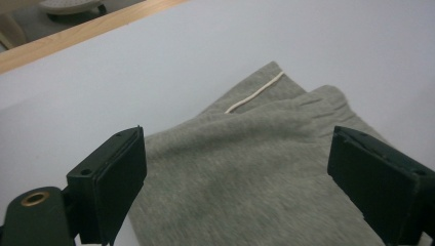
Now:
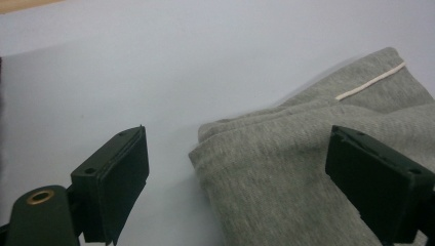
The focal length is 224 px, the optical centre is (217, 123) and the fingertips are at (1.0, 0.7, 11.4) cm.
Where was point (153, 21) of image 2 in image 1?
[96, 69]
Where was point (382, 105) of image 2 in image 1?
[271, 105]
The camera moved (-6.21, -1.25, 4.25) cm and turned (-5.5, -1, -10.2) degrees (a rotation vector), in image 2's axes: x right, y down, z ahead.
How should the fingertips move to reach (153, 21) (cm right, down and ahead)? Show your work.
Same point in image 1: (96, 69)
Lens distortion: small
Without the rotation = (96, 69) rotated by (5.5, 1, 10.2) degrees = (111, 25)
Disparity in x = 111 - 153 = -42 px
Pixels from centre = 111 - 217 = -106 px
Depth = (focal length * move right - pixels from centre * move ahead) / disparity = (224 * (-6.21) - (-106) * 4.25) / (-42) = (-1391.04 - (-450.5)) / (-42) = -940.54 / (-42) = 22.4 cm
Right of the camera ~ -6.5 cm
Down from the camera ~ -10.4 cm
From the fingertips = (right, down, depth) - fingertips = (-6.5, -10.4, 22.4) - (1.0, 0.7, 11.4) = (-7.5, -11.1, 11.0) cm
Between the fingers? no
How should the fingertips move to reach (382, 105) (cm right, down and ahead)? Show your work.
Same point in image 1: (271, 105)
Lens distortion: small
Without the rotation = (271, 105) rotated by (5.5, 1, 10.2) degrees = (280, 94)
Disparity in x = 280 - 382 = -102 px
Pixels from centre = 280 - 217 = 63 px
Depth = (focal length * move right - pixels from centre * move ahead) / disparity = (224 * (-6.21) - 63 * 4.25) / (-102) = (-1391.04 - 267.75) / (-102) = -1658.79 / (-102) = 16.3 cm
Right of the camera = (x - centre x) * depth / focal length = (382 - 217) * 16.3 / 224 = 12.0 cm
Down from the camera = (y - centre y) * depth / focal length = (105 - 123) * 16.3 / 224 = -1.3 cm
From the fingertips = (right, down, depth) - fingertips = (12.0, -1.3, 16.3) - (1.0, 0.7, 11.4) = (11.0, -2.0, 4.9) cm
Between the fingers? no
